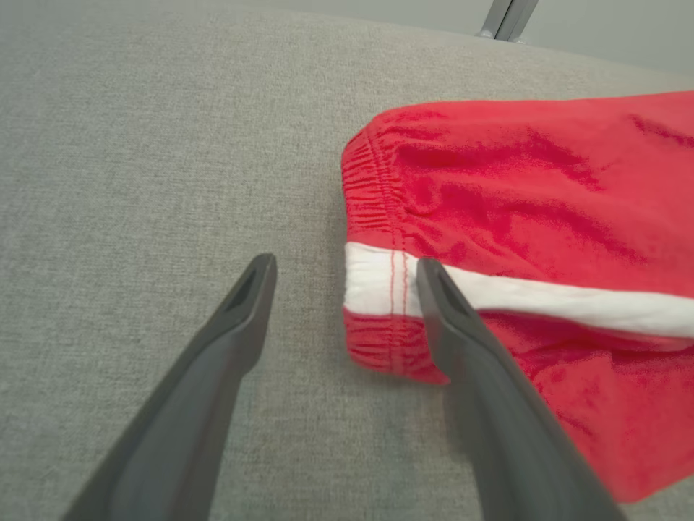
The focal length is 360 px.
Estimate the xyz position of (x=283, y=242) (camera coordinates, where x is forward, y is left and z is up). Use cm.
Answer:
(15.6, 2.8, 0.8)

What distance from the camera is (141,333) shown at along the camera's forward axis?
0.129 metres

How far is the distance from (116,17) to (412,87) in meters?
0.224

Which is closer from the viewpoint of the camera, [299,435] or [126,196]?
[299,435]

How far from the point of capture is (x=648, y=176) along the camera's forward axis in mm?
157

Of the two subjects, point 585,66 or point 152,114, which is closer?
point 152,114

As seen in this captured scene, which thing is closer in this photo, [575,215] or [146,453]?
[146,453]

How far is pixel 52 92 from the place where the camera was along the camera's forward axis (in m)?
0.190

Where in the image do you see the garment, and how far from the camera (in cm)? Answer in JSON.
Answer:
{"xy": [560, 188], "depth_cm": 14.5}

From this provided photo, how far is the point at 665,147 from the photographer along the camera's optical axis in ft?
0.543

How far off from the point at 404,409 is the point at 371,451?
0.061 ft

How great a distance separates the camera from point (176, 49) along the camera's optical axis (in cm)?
22.5

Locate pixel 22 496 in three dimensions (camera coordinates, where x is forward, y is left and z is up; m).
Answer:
(0.102, 0.101, -0.074)

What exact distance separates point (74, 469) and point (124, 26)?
0.278 m

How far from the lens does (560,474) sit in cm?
5.7

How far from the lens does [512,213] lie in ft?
0.461

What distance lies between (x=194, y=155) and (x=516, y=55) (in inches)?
11.03

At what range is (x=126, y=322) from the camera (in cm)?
13.0
